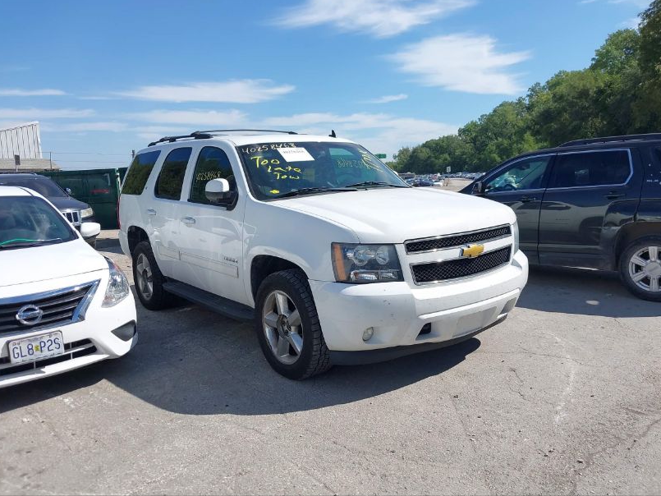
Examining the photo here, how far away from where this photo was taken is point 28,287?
3.96 meters

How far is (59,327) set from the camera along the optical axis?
3936mm

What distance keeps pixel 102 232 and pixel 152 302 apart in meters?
9.53

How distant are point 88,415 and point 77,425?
160mm

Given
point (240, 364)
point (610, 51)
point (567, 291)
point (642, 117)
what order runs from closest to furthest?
point (240, 364)
point (567, 291)
point (642, 117)
point (610, 51)

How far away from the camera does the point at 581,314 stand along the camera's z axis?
19.0ft

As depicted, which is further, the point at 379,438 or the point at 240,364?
the point at 240,364

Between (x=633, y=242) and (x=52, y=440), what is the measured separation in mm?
6129

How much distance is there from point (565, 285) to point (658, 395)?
3472 millimetres

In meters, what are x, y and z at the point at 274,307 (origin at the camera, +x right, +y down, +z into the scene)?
(-0.44, 0.47, 4.29)

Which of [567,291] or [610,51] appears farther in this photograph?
[610,51]

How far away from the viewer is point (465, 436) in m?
3.31

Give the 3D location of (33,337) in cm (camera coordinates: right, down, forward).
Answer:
(-208, 62, 381)

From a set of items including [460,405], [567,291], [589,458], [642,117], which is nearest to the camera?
[589,458]

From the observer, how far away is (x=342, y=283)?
366 cm

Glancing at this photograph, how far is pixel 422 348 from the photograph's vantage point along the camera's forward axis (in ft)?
12.7

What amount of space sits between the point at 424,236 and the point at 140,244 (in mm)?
3978

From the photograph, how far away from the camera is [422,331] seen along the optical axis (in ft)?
12.3

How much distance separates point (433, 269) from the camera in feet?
12.5

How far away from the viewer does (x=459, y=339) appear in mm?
3986

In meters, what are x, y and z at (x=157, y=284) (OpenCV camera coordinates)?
(-1.98, 0.42, 6.19)

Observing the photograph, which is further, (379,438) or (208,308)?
(208,308)

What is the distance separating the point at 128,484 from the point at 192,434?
1.88ft
